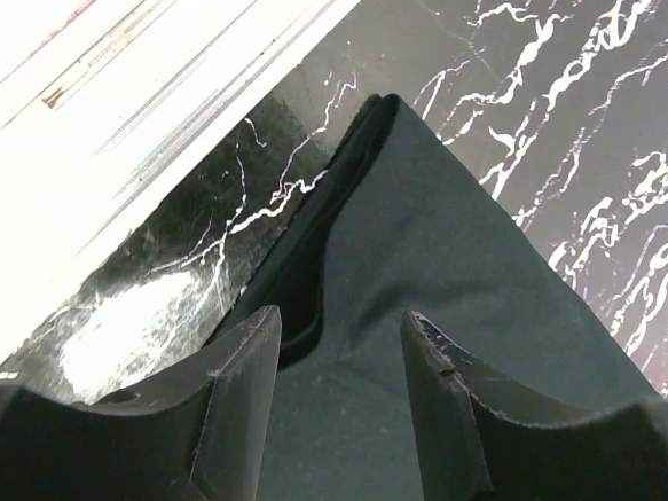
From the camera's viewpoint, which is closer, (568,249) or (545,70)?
(545,70)

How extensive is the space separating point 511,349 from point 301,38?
237 millimetres

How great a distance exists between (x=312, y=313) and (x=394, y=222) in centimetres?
6.0

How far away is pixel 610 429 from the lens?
0.038m

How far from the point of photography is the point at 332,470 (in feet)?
0.826

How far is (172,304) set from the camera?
0.183 meters

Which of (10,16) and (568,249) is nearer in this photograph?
(10,16)

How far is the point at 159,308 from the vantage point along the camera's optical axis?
181mm

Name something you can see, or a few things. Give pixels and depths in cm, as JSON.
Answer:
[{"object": "cloth", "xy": [438, 248], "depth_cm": 23.6}, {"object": "white rail", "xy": [118, 99], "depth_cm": 15.4}]

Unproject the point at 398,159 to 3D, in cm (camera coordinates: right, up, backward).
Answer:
(2.9, 4.1, -20.3)

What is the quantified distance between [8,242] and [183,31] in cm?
9.3

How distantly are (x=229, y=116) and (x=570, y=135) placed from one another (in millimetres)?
213

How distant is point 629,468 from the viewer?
0.035m

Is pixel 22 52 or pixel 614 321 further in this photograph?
pixel 614 321

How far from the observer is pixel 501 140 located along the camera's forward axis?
245 millimetres

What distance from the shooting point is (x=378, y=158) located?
197 millimetres

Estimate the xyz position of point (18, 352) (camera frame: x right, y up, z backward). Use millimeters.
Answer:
(-113, -36, -161)

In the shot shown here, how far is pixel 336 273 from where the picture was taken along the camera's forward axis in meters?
0.216
